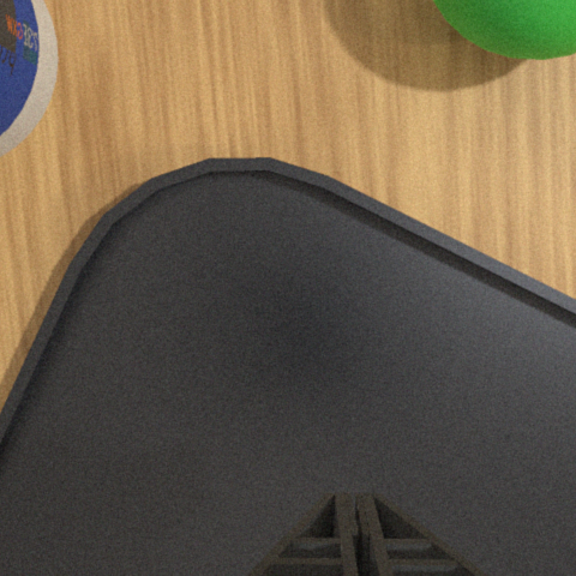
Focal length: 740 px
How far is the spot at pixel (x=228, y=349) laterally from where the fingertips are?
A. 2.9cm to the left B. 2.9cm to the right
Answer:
A. 2.9cm to the left
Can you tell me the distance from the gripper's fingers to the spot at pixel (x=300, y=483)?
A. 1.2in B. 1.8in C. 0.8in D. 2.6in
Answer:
D. 2.6in
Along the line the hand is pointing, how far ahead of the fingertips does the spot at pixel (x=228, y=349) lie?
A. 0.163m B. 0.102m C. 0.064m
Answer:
C. 0.064m
